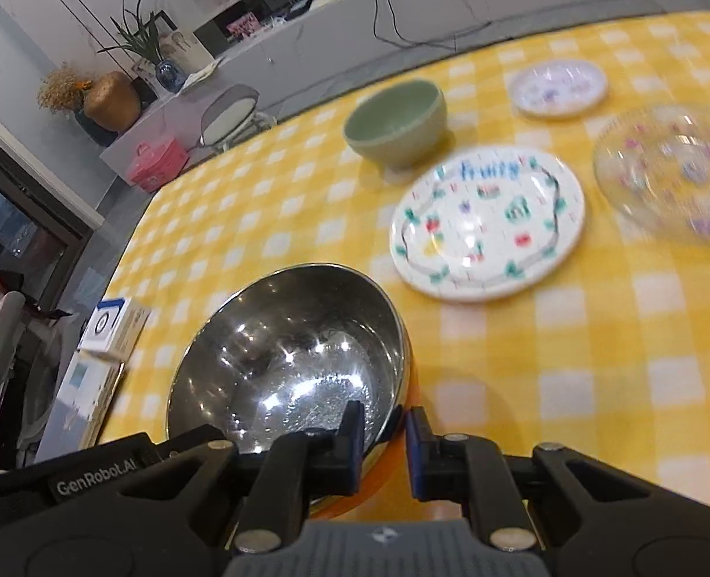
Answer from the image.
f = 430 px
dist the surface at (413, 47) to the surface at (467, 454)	68.5 inches
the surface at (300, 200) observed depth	18.0 inches
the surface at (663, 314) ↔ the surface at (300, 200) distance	14.2 inches
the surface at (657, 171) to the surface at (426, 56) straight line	54.8 inches
